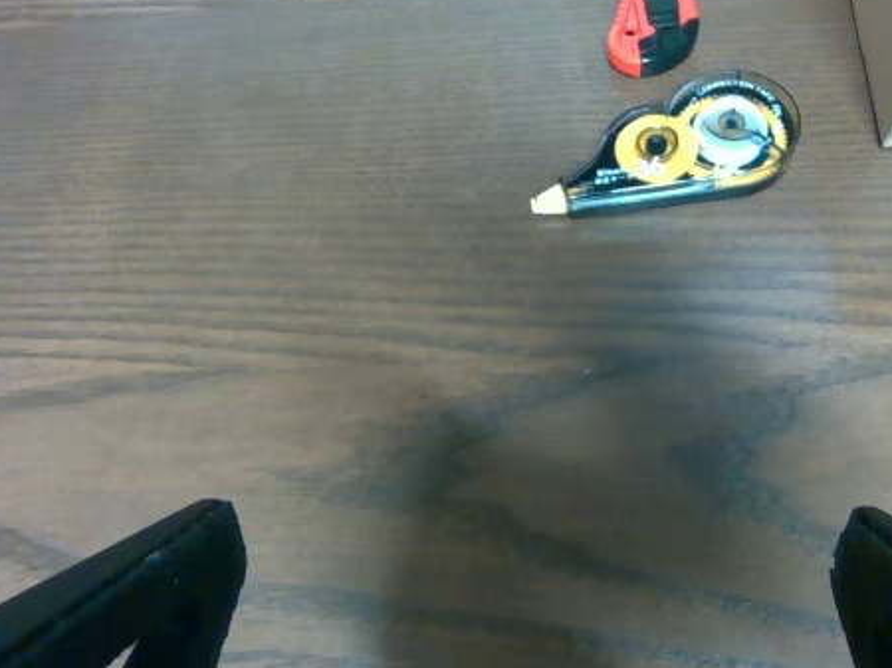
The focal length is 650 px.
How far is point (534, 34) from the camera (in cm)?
30.9
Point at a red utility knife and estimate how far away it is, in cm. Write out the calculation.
Position in the image: (659, 16)
Edges: (617, 15), (698, 15)
Size in pixels = 698 - 617 = 81 px
Real size ≈ 3.4 cm
Distance from the camera = focal length × real size / size in pixels = 650 × 3.4 / 81 = 27.3 cm
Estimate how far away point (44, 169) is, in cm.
30.8
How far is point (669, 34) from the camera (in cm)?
26.6
